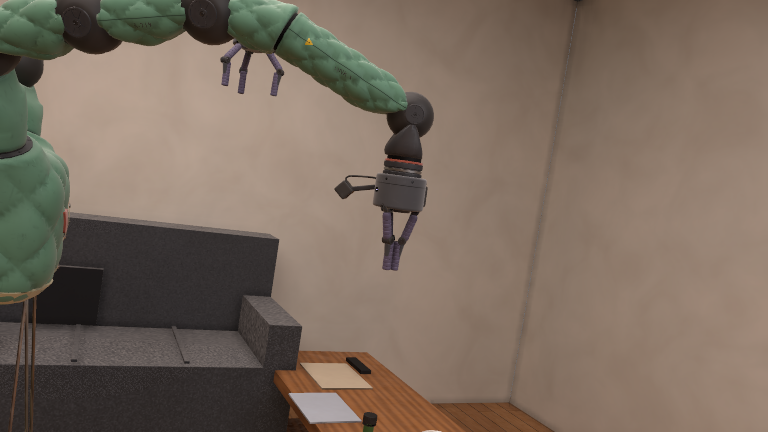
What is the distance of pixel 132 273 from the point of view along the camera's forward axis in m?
2.765

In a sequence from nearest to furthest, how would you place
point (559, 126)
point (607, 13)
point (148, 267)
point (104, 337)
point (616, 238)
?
1. point (104, 337)
2. point (148, 267)
3. point (616, 238)
4. point (607, 13)
5. point (559, 126)

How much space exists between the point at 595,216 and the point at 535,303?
2.372 feet

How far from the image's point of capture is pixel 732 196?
2817 mm

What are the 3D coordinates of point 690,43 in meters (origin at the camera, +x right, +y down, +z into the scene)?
(1.558, -0.877, 3.121)

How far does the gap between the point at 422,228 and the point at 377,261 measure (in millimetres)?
341

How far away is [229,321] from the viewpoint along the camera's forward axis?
2.973m

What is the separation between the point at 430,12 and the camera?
11.505ft

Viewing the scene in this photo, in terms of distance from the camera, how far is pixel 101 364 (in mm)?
2269

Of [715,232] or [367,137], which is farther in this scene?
[367,137]

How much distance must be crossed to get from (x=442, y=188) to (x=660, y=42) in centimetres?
141.9

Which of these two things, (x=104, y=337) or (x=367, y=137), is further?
(x=367, y=137)

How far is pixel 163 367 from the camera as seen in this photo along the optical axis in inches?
92.53

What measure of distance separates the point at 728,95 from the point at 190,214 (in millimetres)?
2662

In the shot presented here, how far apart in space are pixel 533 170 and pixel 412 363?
1.437 meters

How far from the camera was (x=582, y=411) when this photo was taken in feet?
11.418

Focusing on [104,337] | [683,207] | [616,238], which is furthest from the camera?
[616,238]

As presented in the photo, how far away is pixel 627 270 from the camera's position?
10.863 ft

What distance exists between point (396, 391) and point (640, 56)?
7.518 feet

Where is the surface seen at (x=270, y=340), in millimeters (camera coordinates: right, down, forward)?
(-465, 510, 2516)

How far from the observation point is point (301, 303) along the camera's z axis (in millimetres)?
3381

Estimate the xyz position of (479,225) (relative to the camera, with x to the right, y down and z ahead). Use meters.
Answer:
(0.592, 0.059, 3.809)

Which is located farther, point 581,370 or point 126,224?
point 581,370
